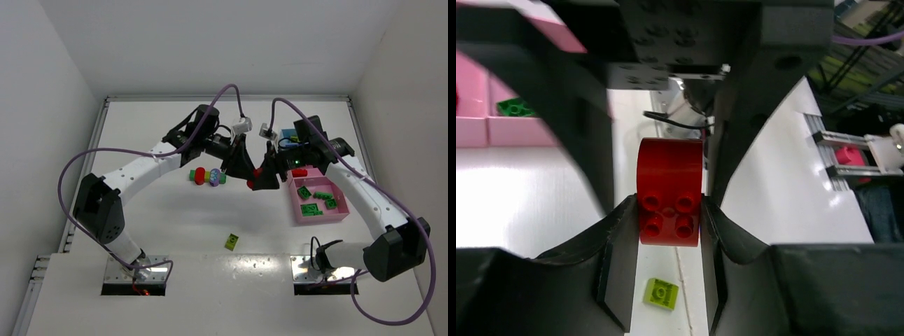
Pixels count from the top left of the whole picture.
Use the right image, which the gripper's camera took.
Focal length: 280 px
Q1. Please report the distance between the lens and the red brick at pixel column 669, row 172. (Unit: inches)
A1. About 5.2 in

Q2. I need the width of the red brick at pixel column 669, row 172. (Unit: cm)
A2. About 3.2 cm

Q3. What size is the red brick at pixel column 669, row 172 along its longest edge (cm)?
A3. About 5.7 cm

